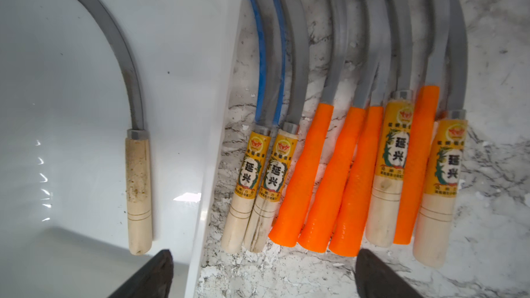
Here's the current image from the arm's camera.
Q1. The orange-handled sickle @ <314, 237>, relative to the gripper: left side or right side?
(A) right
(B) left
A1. A

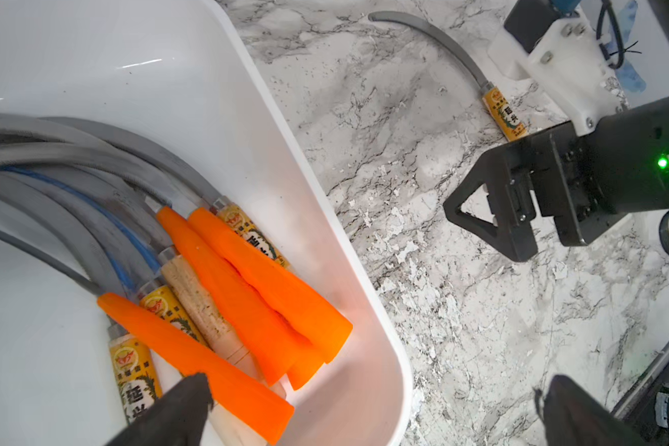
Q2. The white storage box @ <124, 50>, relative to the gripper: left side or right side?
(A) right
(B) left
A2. B

